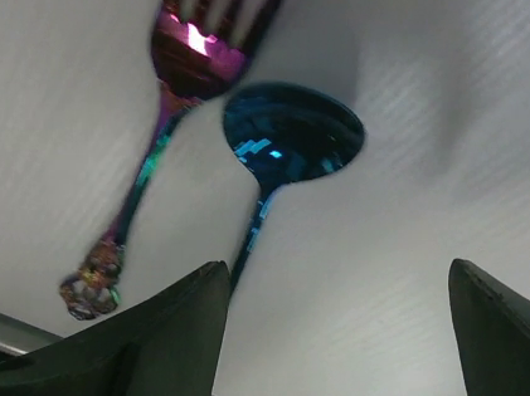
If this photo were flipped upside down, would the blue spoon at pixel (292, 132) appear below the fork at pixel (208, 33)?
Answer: no
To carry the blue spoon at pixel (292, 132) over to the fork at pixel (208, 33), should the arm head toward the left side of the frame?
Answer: yes
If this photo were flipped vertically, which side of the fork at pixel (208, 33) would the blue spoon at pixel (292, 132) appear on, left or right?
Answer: right
